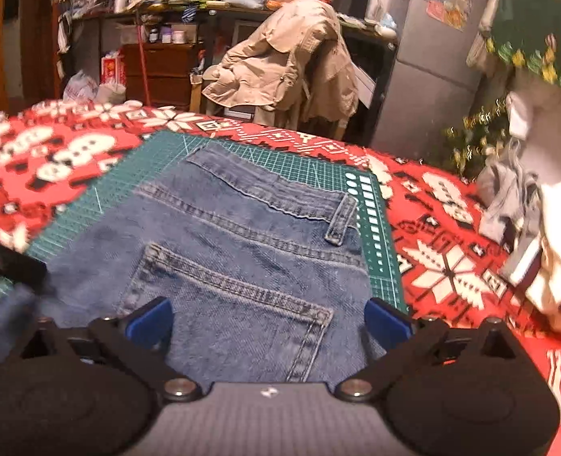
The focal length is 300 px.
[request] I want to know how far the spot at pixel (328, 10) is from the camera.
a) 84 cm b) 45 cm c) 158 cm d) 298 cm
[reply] a) 84 cm
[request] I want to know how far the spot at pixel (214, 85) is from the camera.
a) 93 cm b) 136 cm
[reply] a) 93 cm
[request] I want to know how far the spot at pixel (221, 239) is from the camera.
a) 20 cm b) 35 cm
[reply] a) 20 cm
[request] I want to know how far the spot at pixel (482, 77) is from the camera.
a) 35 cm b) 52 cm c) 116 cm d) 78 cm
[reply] c) 116 cm
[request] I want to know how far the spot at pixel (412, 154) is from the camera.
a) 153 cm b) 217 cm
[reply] a) 153 cm
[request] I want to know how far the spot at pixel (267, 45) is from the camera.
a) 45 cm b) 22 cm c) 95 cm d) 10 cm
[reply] c) 95 cm
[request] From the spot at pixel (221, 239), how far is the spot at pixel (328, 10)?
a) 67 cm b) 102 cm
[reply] b) 102 cm
